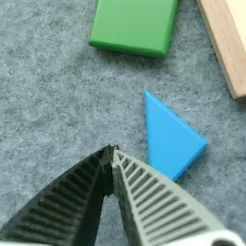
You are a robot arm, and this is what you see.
**How far is the green square at (137, 11) from where the picture was taken?**
13.0 centimeters.

**depth from camera for the blue triangle at (170, 137)**
12.6 centimeters.

**Which one is more in the foreground, the surface at (200, 153) or the surface at (67, 184)?**
The surface at (67, 184).

**From this vantage point, how far off is the surface at (150, 66)?**
13.8 centimeters.

**Determine whether the surface at (215, 110) is positioned at a distance of less than 6 centimeters from the camera. Answer yes or no.**
No.

**The surface at (96, 12) from the blue triangle at (170, 137), distance?**
6.4 centimeters.

